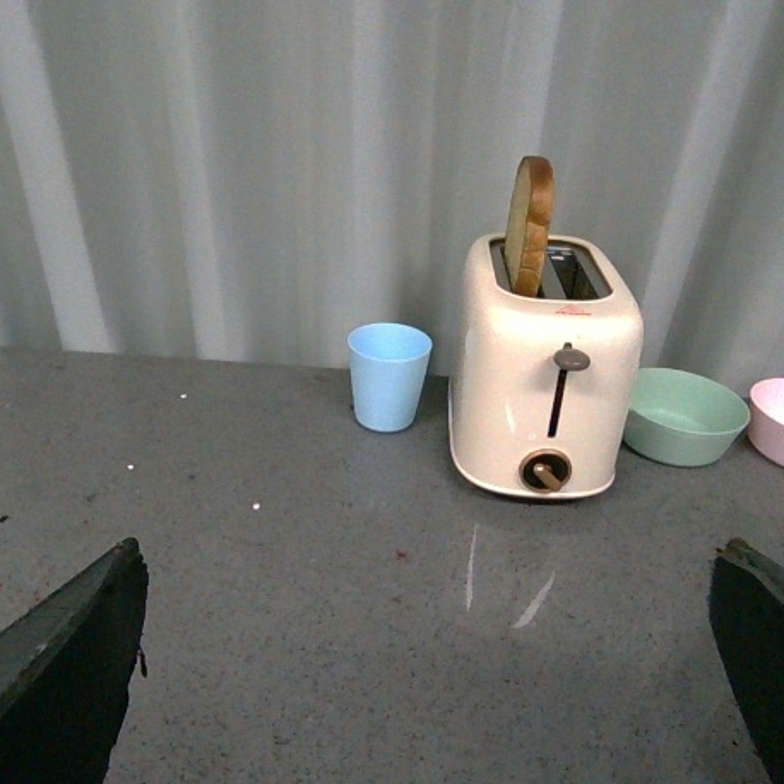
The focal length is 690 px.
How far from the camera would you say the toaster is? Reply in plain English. Roughly 494 mm.
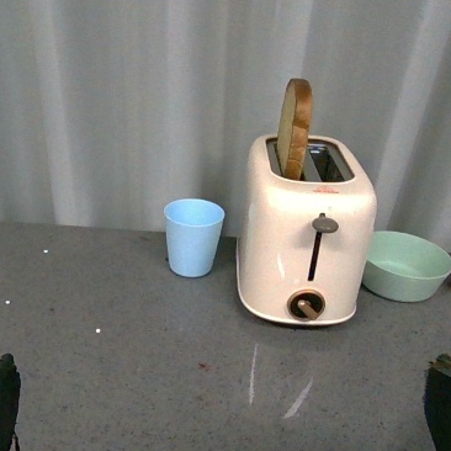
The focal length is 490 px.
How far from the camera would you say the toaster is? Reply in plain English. Roughly 500 mm.
